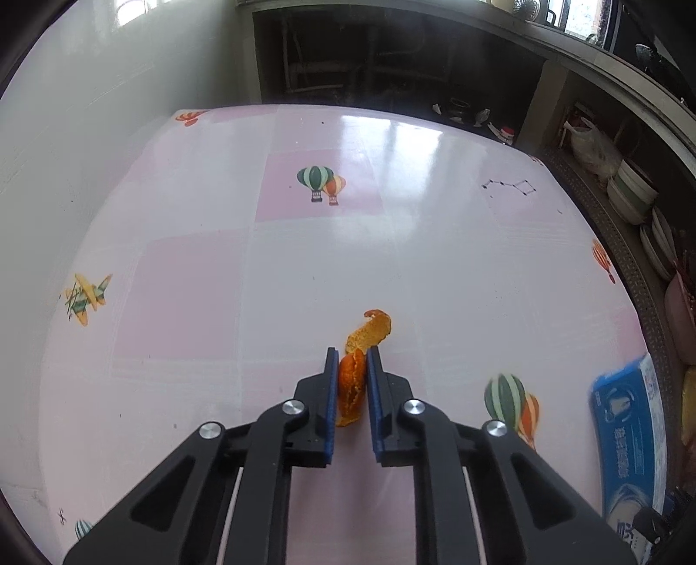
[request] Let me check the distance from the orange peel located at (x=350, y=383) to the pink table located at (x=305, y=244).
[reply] It comes to 9.9 cm.
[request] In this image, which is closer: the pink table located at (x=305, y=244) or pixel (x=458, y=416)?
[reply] Pixel (x=458, y=416) is closer.
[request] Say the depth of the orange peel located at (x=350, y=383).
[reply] Depth: 11.2 cm.
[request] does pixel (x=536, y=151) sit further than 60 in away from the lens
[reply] no
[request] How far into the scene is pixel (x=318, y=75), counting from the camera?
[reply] The camera is 99.4 cm from pixel (x=318, y=75).
